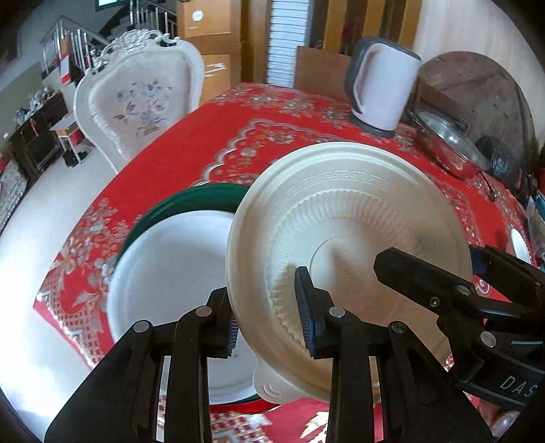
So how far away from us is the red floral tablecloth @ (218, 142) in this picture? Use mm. Approx. 367 millimeters.
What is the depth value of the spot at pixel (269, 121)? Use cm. Approx. 42.8 centimeters.
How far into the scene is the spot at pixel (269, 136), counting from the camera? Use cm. Approx. 38.7 centimeters.
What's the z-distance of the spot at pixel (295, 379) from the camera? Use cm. Approx. 6.8 centimeters.
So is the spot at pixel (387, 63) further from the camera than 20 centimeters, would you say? Yep.
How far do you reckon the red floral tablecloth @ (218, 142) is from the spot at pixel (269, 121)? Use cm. Approx. 13.5 centimeters.
